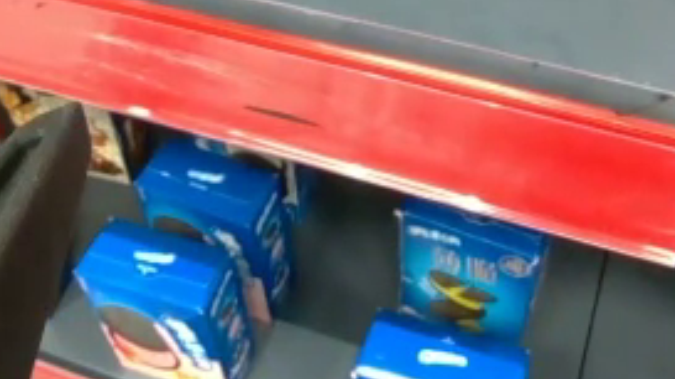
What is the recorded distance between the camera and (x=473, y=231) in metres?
0.543

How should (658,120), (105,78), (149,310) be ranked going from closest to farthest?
(658,120)
(105,78)
(149,310)

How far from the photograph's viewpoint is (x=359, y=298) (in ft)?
2.157

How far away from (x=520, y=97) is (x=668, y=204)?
2.07 inches

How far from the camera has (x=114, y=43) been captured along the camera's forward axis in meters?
0.277

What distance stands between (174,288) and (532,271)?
0.237 metres

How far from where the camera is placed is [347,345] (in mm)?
633

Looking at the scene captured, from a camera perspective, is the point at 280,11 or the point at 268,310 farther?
the point at 268,310

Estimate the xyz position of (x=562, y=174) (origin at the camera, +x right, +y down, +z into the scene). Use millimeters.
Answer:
(67, -5, 241)

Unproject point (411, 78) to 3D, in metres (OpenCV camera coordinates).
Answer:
(0.022, -0.034, 0.243)

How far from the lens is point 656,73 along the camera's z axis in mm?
231

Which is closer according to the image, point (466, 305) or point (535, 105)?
point (535, 105)

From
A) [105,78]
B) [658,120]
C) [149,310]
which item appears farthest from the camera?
[149,310]

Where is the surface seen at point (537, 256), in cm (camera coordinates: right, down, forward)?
(13.1, 4.4, 53.4)

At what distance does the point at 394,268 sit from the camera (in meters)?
0.669

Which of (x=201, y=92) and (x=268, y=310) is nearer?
(x=201, y=92)

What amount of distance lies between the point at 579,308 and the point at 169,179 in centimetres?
33.7

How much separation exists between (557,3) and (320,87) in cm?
8.0

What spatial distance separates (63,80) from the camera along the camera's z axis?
293 mm

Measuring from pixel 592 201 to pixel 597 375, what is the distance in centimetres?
41.8

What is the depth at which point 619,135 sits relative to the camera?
22.8 centimetres

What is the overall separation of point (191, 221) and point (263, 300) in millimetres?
87

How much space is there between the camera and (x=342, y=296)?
660 mm
